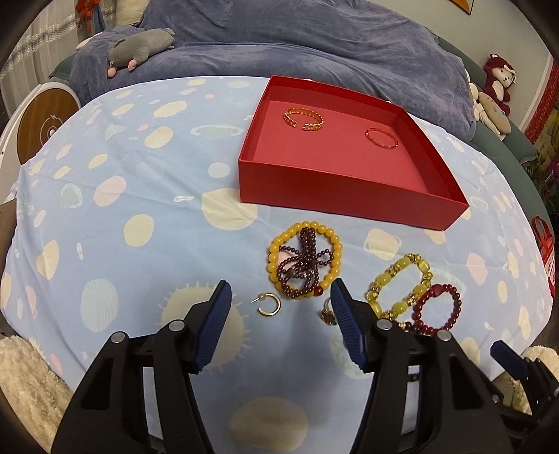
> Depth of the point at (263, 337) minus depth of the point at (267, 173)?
-2.8 centimetres
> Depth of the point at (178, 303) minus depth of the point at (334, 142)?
-13.2 centimetres
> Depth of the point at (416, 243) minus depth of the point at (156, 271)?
4.3 centimetres
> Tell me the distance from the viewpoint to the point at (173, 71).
65.4 centimetres
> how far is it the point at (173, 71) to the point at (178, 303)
95.7 centimetres
